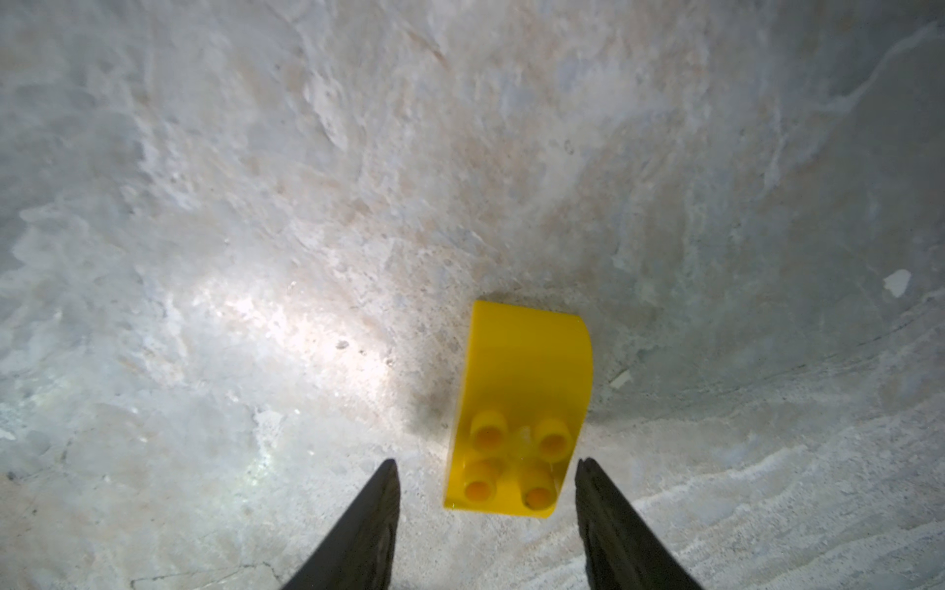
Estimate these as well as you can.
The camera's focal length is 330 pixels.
1. Gripper needs to go left or right to reach the round-topped brick at (527, 367)?
right
2. For the gripper to line up with the round-topped brick at (527, 367), what vertical move in the gripper's own frame is needed (inches)?
up 1.4 in
